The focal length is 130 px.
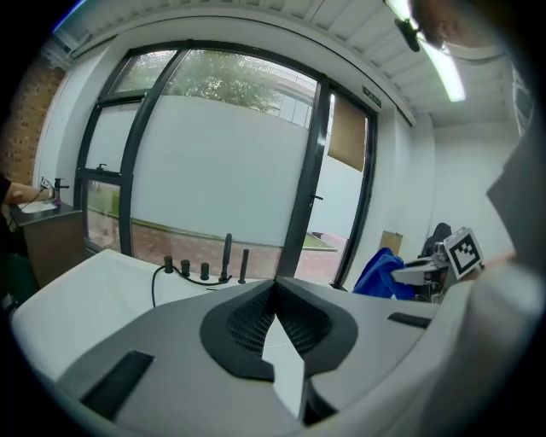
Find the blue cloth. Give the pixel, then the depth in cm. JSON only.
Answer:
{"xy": [384, 271], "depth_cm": 21.4}

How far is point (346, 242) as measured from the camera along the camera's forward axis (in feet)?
4.721

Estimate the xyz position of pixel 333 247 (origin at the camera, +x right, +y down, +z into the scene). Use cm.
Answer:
(69.6, 35.1, 141.5)

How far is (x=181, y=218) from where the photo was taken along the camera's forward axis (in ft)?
3.047

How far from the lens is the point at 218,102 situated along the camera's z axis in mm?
832

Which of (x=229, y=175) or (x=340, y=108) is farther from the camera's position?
(x=340, y=108)

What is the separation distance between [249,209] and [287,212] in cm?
35.0

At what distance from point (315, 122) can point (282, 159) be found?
513 mm

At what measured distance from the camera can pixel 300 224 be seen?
118.1cm

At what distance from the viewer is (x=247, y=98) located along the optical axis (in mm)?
888

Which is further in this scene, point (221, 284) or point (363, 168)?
point (363, 168)

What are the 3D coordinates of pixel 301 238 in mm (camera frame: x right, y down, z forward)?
(267, 205, 1214)

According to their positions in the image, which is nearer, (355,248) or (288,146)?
(288,146)

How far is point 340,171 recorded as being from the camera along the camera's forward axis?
1227 mm

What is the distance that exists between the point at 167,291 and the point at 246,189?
0.871m

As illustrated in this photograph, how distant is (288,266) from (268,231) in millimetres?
425

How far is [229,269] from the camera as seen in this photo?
3.735ft

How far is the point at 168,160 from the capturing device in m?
0.818
